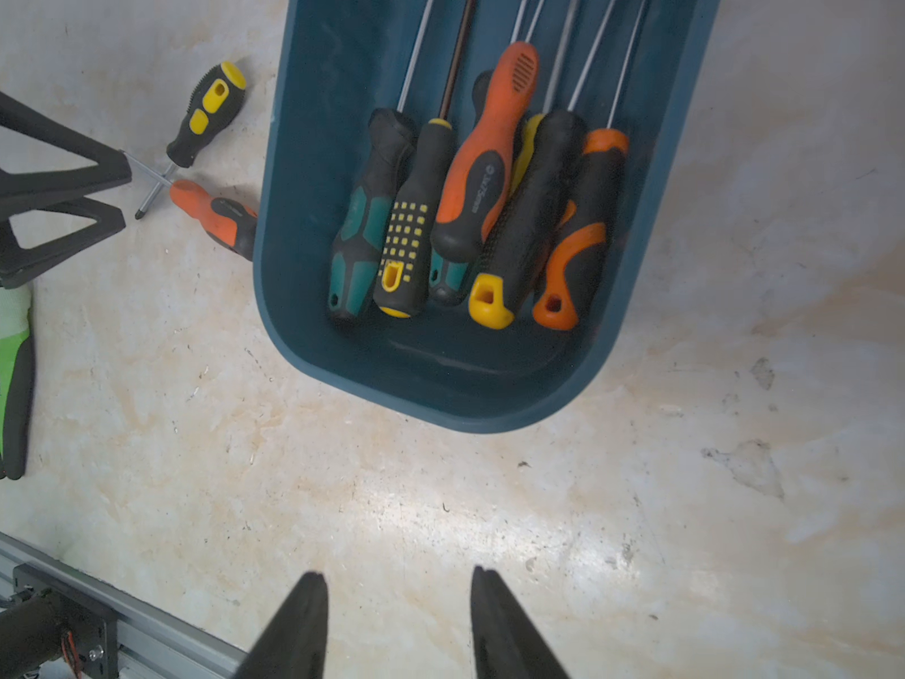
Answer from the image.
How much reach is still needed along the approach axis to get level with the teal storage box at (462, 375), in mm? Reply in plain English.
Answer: Counting only the direction the gripper points, the teal storage box at (462, 375) is ahead of the jaw tips by 112 mm.
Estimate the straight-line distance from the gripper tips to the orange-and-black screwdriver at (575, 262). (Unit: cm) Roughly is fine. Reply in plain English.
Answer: Distance from the claw tips to the orange-and-black screwdriver at (575, 262) is estimated at 13 cm.
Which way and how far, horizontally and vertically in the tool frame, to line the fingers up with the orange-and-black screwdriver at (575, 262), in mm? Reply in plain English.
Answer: Aligning the claw with the orange-and-black screwdriver at (575, 262) in gripper coordinates takes 73 mm to the right and 50 mm up.
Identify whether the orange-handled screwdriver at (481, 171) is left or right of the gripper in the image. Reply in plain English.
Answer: With respect to the fingers, the orange-handled screwdriver at (481, 171) is located on the right.
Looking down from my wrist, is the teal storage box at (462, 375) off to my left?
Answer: No
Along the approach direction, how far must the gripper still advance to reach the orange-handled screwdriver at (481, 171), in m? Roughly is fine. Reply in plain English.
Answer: The axial distance from the jaws to the orange-handled screwdriver at (481, 171) is 0.10 m.
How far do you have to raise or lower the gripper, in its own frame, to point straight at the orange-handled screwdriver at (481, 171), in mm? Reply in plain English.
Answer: The up/down offset of the orange-handled screwdriver at (481, 171) from the tool axis, in the gripper's frame, is 83 mm up.
